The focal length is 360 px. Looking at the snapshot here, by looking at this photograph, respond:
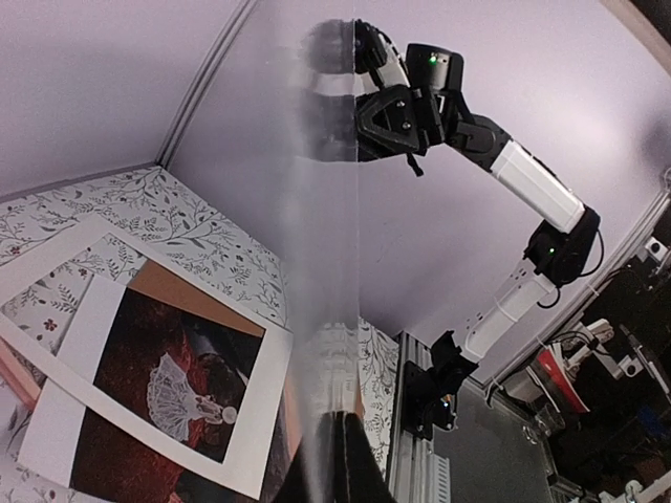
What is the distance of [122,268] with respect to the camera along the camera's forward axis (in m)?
0.467

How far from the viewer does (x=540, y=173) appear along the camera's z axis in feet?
1.360

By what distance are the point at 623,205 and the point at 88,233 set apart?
1.091 meters

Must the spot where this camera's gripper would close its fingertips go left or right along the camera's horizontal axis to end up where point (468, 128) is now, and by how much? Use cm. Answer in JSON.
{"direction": "right", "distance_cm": 15.9}

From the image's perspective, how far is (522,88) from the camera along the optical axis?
632 millimetres

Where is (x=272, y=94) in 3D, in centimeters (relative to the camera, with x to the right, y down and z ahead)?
(-13.3, -33.5, 73.4)

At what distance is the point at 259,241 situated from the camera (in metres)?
0.832

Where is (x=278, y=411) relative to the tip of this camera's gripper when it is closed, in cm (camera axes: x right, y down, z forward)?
(-7.3, 16.9, 34.6)

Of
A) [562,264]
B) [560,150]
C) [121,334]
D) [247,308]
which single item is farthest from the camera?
[560,150]

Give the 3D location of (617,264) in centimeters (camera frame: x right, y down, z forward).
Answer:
(68.9, 4.4, 67.6)

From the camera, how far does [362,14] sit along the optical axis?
0.645 metres

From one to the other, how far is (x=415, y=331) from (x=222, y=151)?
2.079ft

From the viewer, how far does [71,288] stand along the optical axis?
37.8cm

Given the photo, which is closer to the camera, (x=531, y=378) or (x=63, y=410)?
(x=63, y=410)

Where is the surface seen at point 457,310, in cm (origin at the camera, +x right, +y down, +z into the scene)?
(29.9, 15.3, 80.9)

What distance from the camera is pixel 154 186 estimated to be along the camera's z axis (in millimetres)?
693

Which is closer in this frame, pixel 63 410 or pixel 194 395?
pixel 63 410

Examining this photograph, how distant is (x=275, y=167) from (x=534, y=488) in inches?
37.18

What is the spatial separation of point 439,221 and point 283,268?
35.1 centimetres

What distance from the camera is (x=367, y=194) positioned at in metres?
0.759

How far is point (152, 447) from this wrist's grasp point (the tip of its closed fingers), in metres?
0.308

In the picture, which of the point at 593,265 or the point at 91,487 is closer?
the point at 91,487

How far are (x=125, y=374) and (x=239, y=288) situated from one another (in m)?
0.289

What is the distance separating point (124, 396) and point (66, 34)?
19.06 inches

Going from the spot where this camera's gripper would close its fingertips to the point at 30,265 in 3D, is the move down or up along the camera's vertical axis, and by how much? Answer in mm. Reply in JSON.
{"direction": "up", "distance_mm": 27}

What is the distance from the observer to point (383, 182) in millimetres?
745

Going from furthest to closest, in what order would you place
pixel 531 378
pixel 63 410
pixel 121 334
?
pixel 531 378 > pixel 121 334 > pixel 63 410
